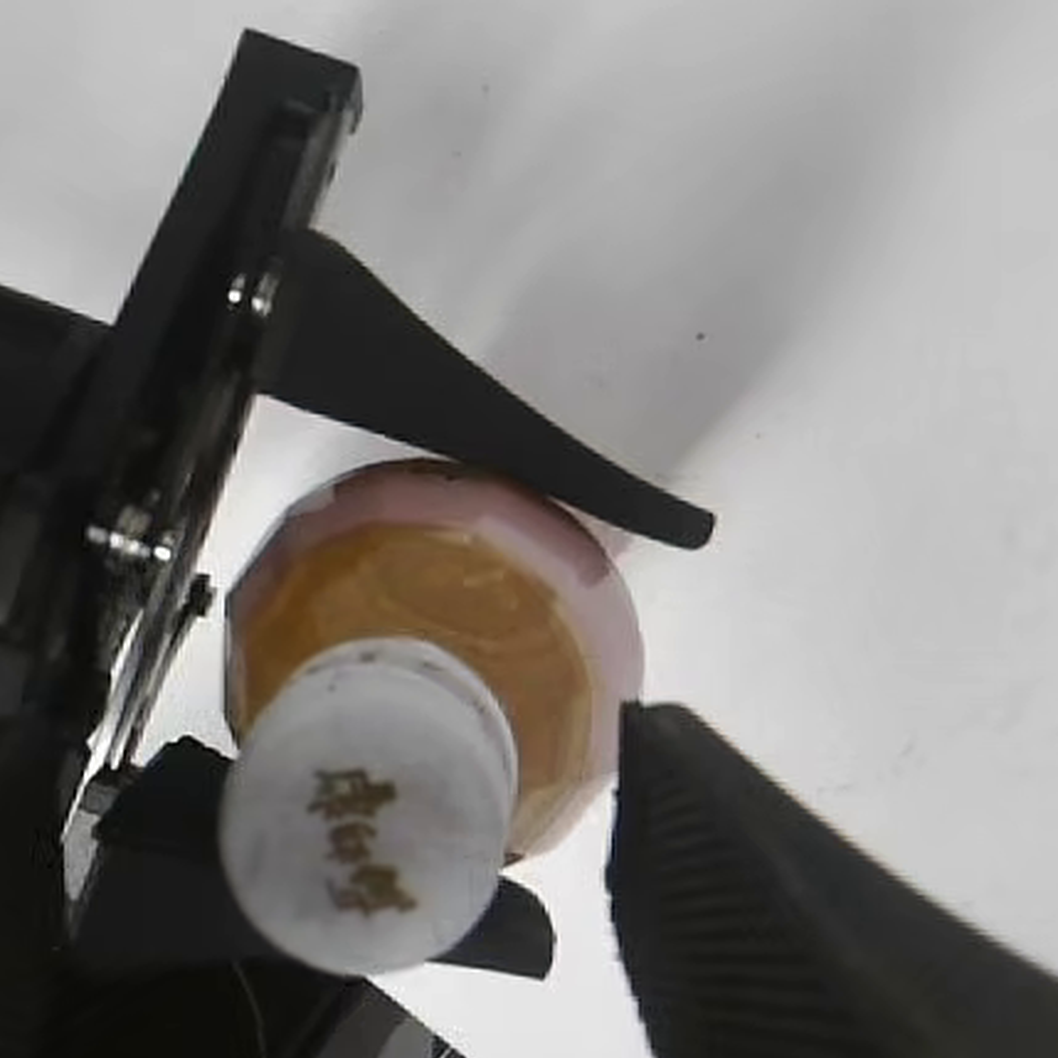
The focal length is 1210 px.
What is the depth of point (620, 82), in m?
0.30
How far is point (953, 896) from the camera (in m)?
0.32
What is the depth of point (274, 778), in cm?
11.4
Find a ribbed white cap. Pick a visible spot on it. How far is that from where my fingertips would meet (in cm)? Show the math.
Where the fingertips would meet: at (339, 800), depth ≈ 12.1 cm
Ribbed white cap: at (371, 790), depth ≈ 11.2 cm
Forward = object depth - fingertip depth = 11.2 - 12.1 = -0.9 cm
Right of the fingertips ≈ 0.3 cm
Down from the fingertips ≈ -0.3 cm
Total distance = √(forward² + right² + down²) = √((-0.9)² + 0.3² + (-0.3)²) = 1.0 cm
